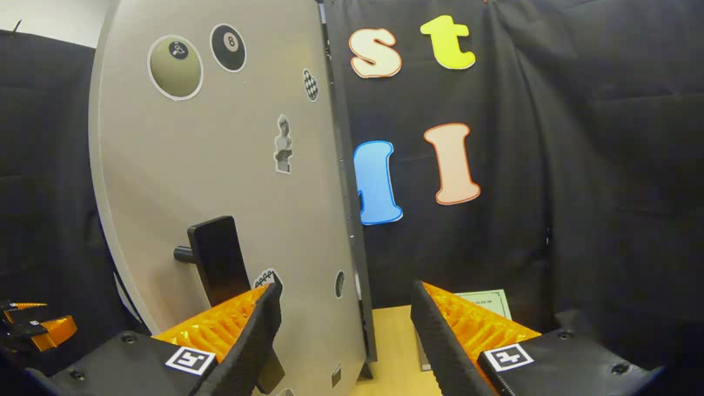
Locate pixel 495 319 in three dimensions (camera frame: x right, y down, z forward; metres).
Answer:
(0.063, 0.063, 0.100)

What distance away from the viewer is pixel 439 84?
0.859 metres

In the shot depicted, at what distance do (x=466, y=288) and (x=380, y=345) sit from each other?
1.437 feet

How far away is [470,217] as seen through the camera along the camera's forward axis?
35.69 inches

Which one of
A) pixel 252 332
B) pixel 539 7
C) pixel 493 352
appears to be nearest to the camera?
pixel 493 352

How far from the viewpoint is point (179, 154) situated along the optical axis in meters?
0.143

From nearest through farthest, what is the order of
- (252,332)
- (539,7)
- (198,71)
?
(252,332) → (198,71) → (539,7)

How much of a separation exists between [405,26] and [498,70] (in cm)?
39.7

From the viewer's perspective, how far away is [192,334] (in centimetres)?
8.7

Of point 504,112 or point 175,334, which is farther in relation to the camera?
point 504,112

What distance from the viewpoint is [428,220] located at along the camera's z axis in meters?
0.913

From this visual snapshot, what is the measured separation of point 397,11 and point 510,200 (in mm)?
900

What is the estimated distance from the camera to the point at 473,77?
0.848 m

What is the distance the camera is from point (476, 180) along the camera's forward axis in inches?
35.04

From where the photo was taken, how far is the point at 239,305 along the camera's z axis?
12.2 centimetres

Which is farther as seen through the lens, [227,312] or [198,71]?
[198,71]

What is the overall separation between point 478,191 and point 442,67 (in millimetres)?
517

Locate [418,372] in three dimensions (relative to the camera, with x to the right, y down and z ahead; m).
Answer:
(0.167, 0.502, 0.550)

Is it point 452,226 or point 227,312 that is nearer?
point 227,312

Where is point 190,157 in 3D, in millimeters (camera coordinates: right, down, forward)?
(-101, -26, 151)

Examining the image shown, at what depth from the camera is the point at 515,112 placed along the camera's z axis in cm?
81.0

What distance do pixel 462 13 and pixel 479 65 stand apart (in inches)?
11.26

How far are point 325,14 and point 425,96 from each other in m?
0.583
